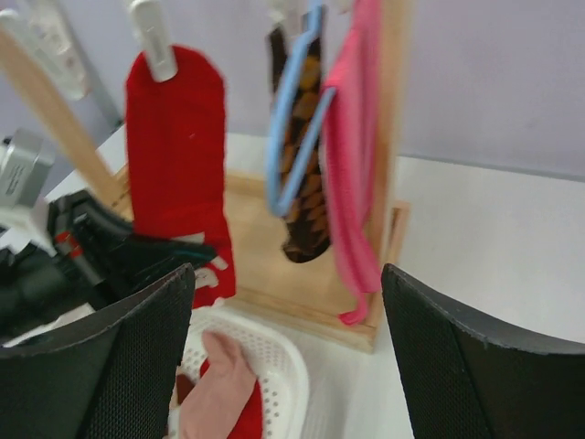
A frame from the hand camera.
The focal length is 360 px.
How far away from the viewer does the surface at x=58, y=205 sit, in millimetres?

258 mm

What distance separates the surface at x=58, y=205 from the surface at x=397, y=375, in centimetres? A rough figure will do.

42 cm

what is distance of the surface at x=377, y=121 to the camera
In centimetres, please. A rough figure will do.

31 cm

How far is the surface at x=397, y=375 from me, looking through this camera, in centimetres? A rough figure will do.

45 cm

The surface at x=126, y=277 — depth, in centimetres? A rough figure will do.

29 cm

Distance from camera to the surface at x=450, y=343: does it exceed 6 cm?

yes

